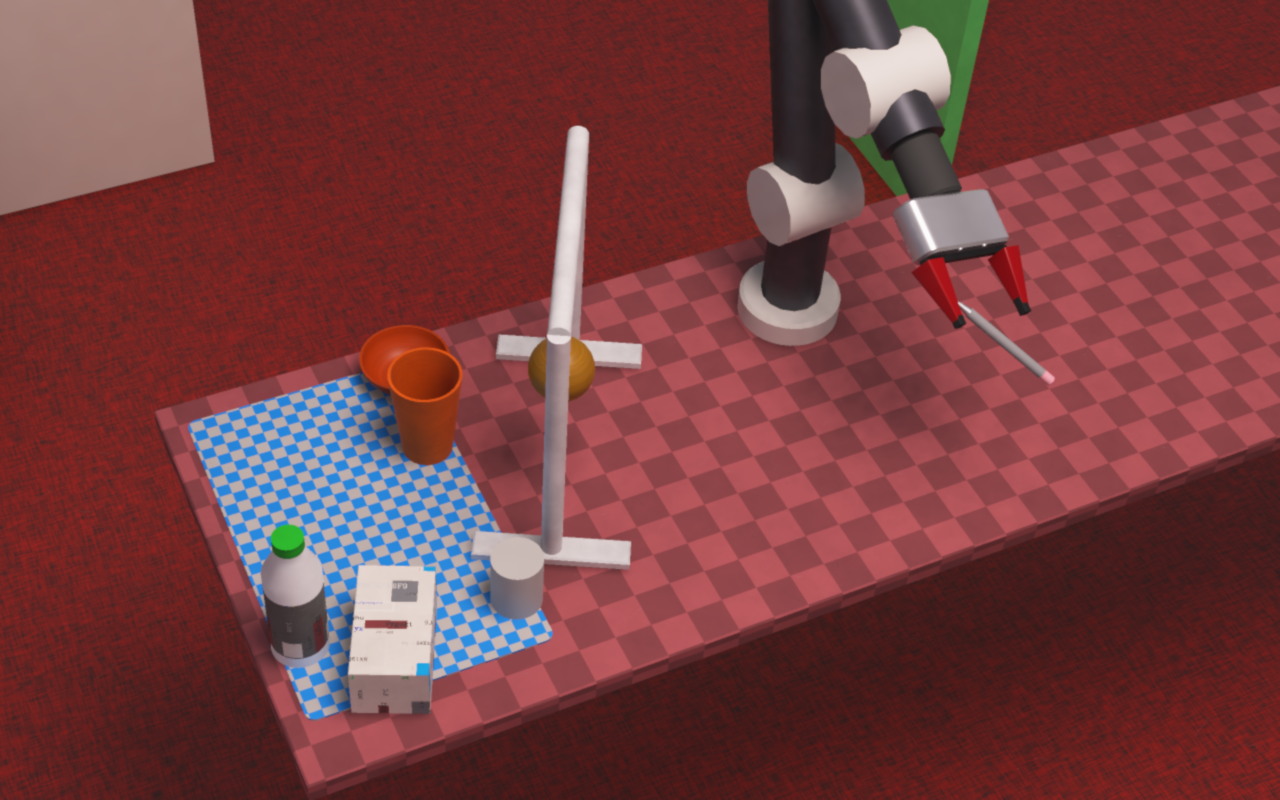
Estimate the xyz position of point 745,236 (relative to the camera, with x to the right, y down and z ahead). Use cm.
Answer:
(18.7, -29.0, 352.6)

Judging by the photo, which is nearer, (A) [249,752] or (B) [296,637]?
(B) [296,637]

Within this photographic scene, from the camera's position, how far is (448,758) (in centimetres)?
277.5

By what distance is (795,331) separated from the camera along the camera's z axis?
221.9cm

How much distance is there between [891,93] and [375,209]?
1.75 m

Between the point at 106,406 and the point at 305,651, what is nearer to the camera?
the point at 305,651

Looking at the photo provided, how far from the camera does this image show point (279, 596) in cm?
182.9

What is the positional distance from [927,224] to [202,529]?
2.588 ft

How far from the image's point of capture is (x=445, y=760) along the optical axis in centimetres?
277.2

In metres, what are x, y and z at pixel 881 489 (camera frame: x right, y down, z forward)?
(0.256, 0.095, 2.106)

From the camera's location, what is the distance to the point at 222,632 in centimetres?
289.6

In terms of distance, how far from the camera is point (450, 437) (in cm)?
207.5

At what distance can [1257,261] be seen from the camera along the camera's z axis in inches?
93.64

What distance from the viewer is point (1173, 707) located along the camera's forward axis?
289.9 centimetres

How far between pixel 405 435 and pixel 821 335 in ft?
1.62

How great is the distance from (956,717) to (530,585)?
1.13 metres

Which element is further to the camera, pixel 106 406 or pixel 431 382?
pixel 106 406
